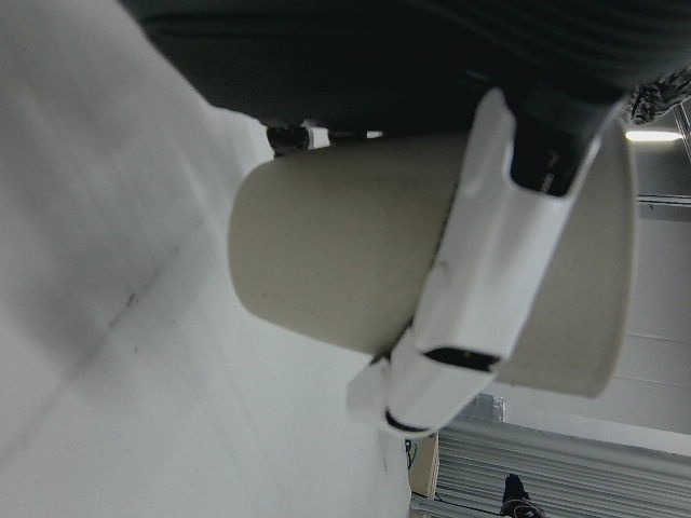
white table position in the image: (98, 325)
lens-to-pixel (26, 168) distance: 7 inches
